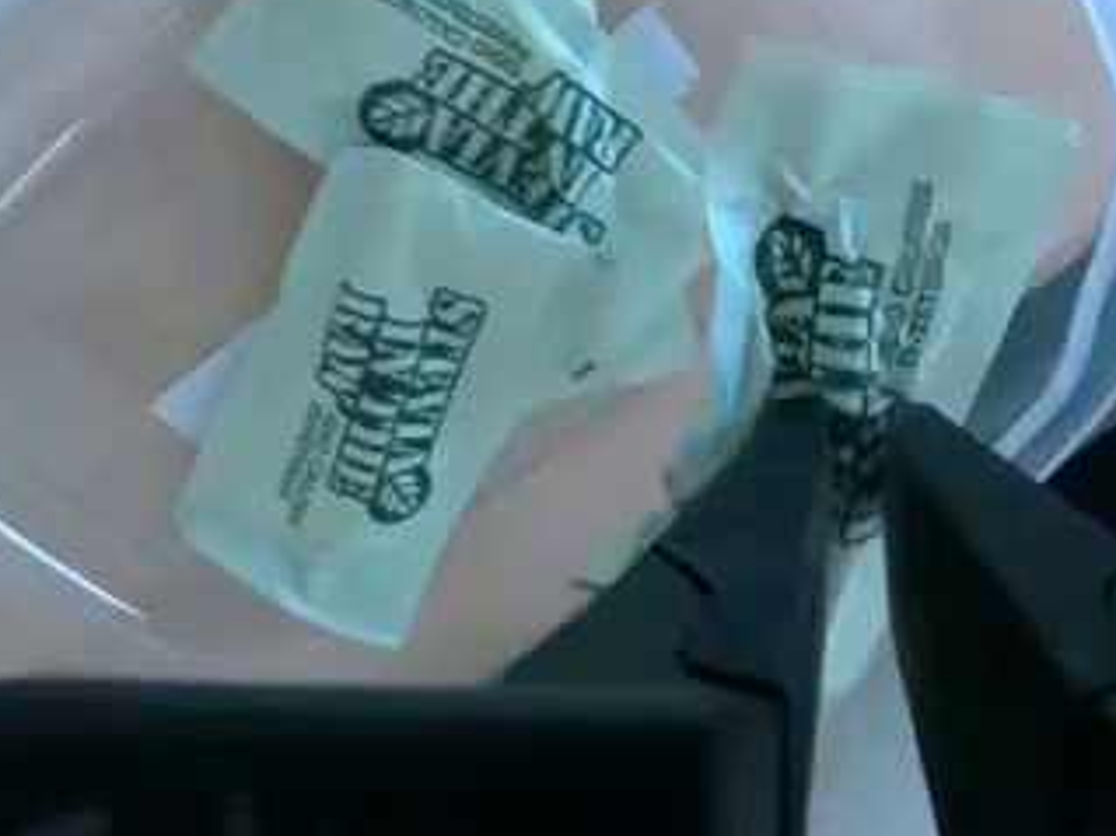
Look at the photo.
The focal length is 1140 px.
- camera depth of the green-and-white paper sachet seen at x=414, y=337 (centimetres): 13
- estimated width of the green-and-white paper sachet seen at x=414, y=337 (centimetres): 3
